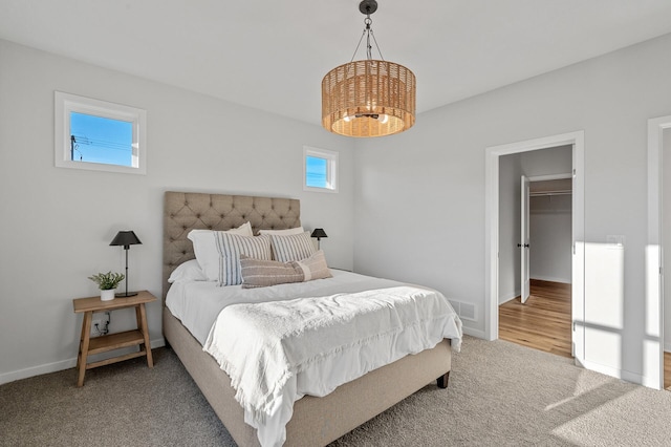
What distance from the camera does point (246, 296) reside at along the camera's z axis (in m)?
2.14

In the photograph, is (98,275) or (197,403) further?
(98,275)

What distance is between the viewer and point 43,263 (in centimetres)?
254

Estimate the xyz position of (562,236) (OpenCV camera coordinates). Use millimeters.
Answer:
(4642, 268, 6281)

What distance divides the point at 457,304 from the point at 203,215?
3020mm

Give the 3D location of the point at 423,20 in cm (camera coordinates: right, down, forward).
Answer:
(61, -142, 214)

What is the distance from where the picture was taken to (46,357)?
2.56 meters

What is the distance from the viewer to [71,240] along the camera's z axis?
8.68 ft

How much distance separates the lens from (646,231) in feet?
7.87

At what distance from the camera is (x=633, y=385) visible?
238cm

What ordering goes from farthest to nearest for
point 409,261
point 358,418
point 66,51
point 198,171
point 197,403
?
point 409,261
point 198,171
point 66,51
point 197,403
point 358,418

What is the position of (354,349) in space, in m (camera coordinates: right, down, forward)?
(0.11, 0.69, 1.67)

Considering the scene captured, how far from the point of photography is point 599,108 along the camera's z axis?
2.64m

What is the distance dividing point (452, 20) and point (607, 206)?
199cm

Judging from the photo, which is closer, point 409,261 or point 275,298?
point 275,298

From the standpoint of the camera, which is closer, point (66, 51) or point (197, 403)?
point (197, 403)

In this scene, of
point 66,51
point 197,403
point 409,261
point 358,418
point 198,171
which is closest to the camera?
point 358,418

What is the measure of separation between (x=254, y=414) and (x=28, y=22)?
3027 millimetres

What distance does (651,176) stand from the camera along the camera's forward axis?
2373 millimetres

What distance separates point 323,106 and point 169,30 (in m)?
1.37

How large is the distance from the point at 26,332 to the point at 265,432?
2501 mm

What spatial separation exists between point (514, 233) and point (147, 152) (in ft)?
17.4

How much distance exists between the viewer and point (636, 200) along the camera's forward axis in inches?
96.2
